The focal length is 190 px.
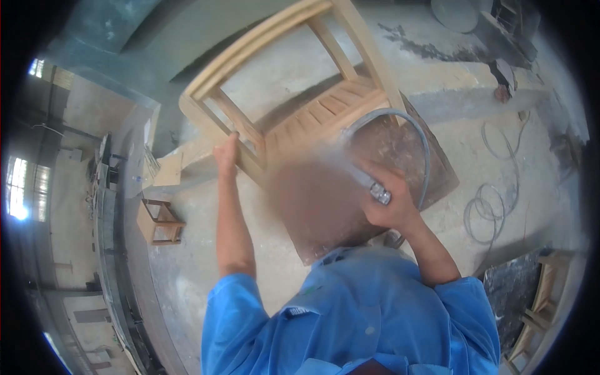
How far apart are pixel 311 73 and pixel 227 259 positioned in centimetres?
202.5

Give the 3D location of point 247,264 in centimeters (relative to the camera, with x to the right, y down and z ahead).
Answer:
(-10.6, 14.6, 34.0)

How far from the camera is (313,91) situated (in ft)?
2.737

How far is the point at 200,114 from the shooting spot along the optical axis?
397 millimetres

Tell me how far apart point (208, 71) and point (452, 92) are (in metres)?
1.280

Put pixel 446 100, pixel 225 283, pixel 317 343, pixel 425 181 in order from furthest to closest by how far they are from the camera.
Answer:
pixel 446 100 > pixel 425 181 > pixel 225 283 > pixel 317 343

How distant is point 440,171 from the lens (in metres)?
0.606

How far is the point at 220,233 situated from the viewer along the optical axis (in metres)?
0.363

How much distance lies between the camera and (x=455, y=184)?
1.933 feet

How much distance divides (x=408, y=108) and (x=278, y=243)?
1.282 meters

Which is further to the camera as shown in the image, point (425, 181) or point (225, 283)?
point (425, 181)

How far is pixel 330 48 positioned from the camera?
1.899ft

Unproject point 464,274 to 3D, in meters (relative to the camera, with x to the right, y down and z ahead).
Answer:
(1.229, 0.651, 0.957)

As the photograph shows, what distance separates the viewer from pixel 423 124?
0.666 m

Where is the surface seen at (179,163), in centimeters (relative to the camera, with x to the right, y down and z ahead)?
(-103.1, -21.3, 136.5)

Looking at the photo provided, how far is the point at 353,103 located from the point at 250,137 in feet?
1.367

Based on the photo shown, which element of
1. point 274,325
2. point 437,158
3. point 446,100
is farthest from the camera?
point 446,100

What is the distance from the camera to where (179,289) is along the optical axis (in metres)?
2.088

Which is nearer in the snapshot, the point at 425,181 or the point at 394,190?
the point at 394,190

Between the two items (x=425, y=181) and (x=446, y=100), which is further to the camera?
(x=446, y=100)

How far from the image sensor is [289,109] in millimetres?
881

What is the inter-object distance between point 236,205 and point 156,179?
1.738 meters

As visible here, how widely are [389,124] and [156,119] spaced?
2.641 m
